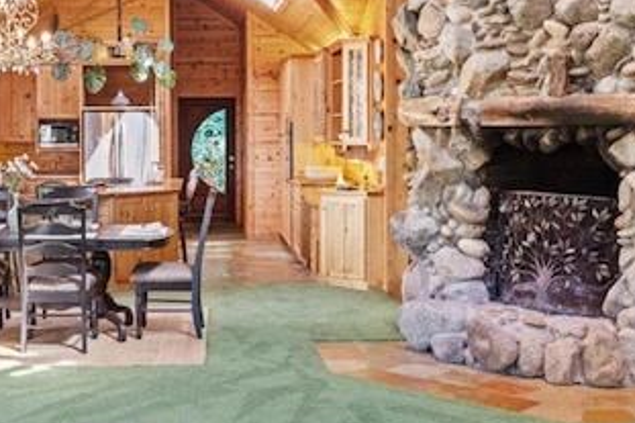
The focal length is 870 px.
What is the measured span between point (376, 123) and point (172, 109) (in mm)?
4608

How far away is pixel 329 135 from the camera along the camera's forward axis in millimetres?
9645

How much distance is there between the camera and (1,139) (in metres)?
11.0

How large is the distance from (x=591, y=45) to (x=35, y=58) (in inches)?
196

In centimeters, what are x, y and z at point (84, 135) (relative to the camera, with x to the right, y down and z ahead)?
(-297, -96, 1090)

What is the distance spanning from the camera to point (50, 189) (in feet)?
22.8

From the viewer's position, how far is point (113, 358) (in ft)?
18.1

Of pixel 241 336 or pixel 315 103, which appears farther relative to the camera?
pixel 315 103

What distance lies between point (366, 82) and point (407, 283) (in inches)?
99.6

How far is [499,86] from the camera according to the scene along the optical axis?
5.53 m

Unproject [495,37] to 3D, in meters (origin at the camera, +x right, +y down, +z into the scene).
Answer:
(1.10, -1.09, 5.52)

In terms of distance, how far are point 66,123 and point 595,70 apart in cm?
760

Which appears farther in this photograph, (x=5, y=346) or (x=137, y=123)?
(x=137, y=123)

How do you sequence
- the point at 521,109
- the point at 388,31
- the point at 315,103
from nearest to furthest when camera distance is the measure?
the point at 521,109
the point at 388,31
the point at 315,103

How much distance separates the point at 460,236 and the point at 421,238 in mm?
262

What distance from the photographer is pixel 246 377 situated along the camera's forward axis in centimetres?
514

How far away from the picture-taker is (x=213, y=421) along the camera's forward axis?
14.3ft

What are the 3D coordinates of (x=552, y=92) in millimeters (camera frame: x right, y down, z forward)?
(1370, -704, 5265)

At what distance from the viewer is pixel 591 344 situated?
16.8 ft

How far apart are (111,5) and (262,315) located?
19.6ft

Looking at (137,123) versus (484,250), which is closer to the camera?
(484,250)

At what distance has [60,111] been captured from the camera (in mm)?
10831

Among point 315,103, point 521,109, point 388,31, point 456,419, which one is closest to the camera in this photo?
point 456,419
